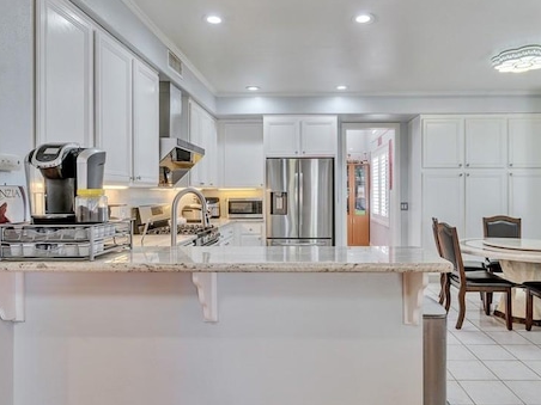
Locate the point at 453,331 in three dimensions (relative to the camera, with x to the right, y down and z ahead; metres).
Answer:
(1.63, 1.15, 3.28)

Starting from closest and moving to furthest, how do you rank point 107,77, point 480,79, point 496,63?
point 107,77 < point 496,63 < point 480,79

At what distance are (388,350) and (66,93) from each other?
199 centimetres

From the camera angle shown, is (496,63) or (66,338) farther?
(496,63)

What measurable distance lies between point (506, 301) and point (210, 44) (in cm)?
351

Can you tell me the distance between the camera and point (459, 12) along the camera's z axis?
2568 mm

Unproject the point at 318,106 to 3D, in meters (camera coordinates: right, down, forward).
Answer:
(0.65, -1.26, 4.90)

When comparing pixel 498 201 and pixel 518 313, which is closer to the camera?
pixel 518 313

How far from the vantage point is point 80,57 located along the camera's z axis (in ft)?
7.05

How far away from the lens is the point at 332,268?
125 centimetres

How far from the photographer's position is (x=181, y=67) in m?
3.63

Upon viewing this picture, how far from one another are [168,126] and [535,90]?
4470 mm

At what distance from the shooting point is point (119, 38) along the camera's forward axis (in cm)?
256

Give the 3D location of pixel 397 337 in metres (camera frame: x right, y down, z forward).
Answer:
(0.52, 0.55, 1.52)

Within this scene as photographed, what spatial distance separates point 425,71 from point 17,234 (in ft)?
12.6

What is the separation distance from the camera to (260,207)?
17.4 feet

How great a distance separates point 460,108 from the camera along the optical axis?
469 centimetres

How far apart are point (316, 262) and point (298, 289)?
0.33 metres

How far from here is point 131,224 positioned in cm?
168

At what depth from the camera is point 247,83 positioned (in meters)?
4.48

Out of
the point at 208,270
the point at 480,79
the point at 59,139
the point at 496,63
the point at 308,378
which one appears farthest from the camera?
the point at 480,79

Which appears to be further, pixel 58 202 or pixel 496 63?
pixel 496 63

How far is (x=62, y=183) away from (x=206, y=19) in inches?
73.4
